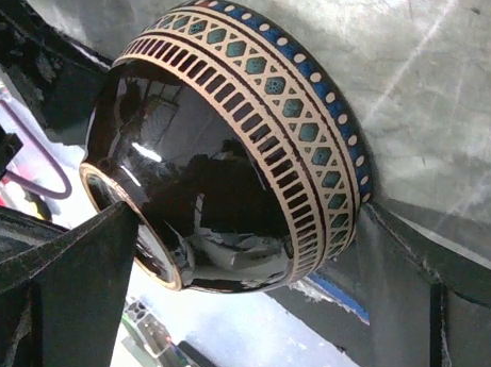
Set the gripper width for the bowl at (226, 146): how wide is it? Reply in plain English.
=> Best guess: 69 millimetres.
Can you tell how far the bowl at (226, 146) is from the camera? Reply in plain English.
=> It's 127 millimetres away.
